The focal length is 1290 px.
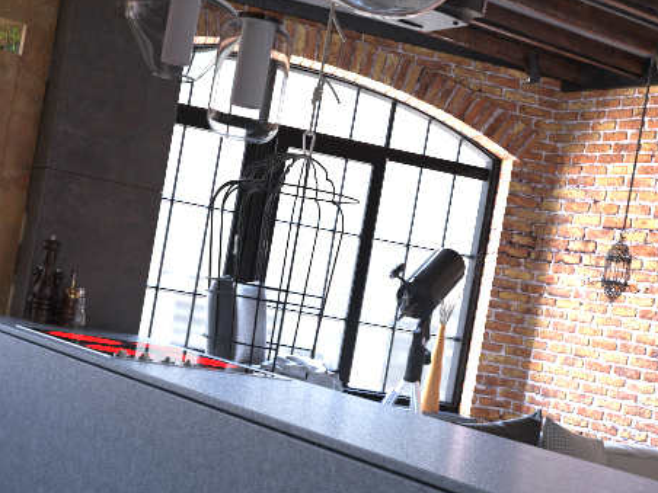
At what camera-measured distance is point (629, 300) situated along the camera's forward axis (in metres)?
7.03

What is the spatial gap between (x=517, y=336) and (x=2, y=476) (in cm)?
470

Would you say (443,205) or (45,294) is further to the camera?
(443,205)

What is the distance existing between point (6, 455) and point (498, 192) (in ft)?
16.0

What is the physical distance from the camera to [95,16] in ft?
14.5

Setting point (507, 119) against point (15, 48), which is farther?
point (507, 119)

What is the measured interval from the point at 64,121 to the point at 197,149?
135 ft

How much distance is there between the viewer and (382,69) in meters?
7.61

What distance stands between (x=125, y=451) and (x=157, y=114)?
6.25 feet

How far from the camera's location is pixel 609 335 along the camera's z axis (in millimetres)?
7124

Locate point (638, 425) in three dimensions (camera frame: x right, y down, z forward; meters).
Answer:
(1.66, 0.96, 6.80)

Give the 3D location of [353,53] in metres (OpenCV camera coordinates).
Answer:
(0.15, -1.12, 7.59)

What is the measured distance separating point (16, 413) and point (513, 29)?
4.00 meters

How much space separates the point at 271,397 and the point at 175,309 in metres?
42.7

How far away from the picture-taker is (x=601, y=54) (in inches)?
278

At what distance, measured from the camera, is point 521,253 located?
782cm

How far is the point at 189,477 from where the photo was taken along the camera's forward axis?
8.44 ft

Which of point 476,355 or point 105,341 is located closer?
point 105,341

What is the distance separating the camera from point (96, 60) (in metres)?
4.43

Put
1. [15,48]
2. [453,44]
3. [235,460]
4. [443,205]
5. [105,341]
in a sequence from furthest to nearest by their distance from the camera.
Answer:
1. [443,205]
2. [453,44]
3. [15,48]
4. [105,341]
5. [235,460]

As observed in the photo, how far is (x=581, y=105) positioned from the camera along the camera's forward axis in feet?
25.2

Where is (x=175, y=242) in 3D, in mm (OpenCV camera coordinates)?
(-5226, -122, 45104)

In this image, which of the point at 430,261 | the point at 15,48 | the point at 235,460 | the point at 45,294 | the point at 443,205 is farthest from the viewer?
the point at 443,205
